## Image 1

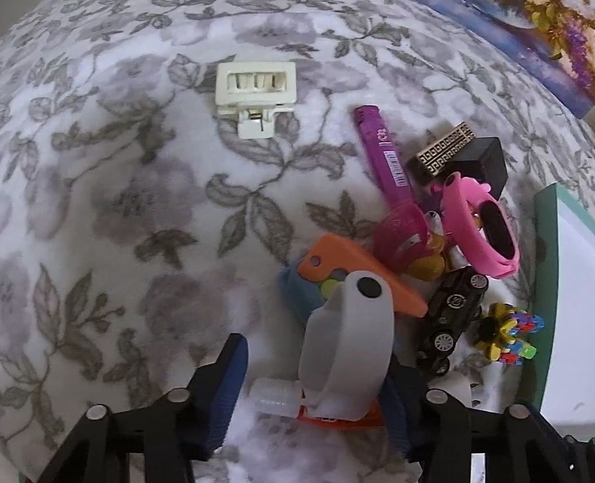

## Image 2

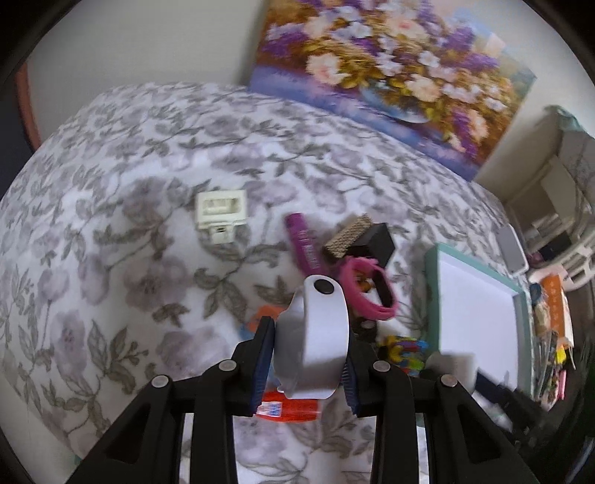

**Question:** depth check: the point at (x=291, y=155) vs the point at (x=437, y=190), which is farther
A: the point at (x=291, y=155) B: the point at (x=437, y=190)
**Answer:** B

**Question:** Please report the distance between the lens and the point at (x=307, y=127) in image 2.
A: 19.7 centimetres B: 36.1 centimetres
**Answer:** B

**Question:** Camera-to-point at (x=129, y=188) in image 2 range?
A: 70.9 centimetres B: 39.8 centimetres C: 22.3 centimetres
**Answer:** C

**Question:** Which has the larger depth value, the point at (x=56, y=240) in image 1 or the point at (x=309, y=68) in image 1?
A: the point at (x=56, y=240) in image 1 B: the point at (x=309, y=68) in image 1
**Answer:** B

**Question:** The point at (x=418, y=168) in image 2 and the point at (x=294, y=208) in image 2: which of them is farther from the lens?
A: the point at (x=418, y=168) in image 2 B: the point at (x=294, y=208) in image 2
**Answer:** A

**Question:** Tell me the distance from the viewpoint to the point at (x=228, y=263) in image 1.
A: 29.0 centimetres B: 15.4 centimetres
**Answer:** B

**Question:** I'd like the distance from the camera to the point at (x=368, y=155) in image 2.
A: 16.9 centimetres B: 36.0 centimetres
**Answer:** B

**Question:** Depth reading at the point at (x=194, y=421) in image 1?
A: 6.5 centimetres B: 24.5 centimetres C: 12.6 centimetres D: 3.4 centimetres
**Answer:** A

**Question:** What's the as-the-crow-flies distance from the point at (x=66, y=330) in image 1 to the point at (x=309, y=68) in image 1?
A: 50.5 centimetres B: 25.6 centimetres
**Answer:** B

